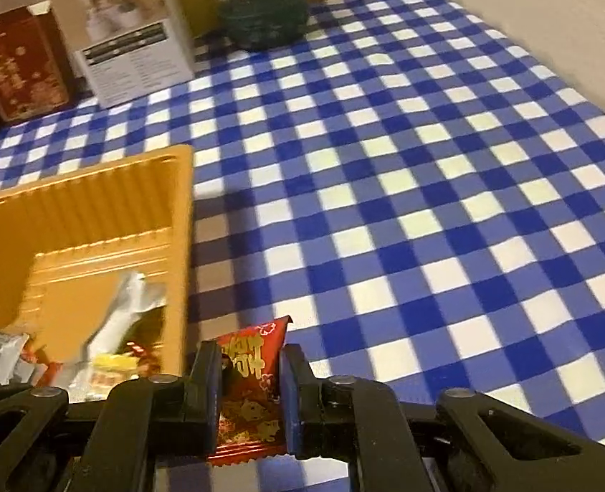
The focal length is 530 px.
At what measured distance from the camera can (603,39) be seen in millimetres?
409

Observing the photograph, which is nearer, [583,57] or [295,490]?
[295,490]

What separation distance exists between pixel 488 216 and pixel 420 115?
0.152 metres

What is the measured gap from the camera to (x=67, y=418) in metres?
0.081

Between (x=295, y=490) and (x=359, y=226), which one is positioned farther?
(x=359, y=226)

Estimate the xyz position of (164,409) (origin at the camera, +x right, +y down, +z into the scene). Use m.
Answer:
(-0.024, 0.030, 0.092)

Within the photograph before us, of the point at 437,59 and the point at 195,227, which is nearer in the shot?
the point at 195,227

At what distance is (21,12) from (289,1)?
33.5cm

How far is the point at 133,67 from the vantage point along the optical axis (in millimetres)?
599

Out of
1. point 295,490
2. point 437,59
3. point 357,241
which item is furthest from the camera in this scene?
point 437,59

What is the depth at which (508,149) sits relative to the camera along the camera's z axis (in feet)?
1.433

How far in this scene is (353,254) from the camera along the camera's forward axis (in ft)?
1.261

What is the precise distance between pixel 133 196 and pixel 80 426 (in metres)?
0.363

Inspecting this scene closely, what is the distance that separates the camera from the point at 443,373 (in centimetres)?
30.4

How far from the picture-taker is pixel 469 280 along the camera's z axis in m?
0.348

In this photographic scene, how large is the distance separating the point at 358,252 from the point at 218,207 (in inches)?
5.17

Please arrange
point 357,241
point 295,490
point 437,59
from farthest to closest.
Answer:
point 437,59 → point 357,241 → point 295,490

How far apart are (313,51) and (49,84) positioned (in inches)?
13.51

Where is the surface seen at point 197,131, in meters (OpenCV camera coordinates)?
(-0.108, -0.118, 0.538)

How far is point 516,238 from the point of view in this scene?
14.41 inches

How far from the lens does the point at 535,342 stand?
0.997ft

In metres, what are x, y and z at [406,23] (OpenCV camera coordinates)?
(0.141, -0.286, 0.646)

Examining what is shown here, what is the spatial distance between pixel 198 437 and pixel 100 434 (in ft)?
0.069
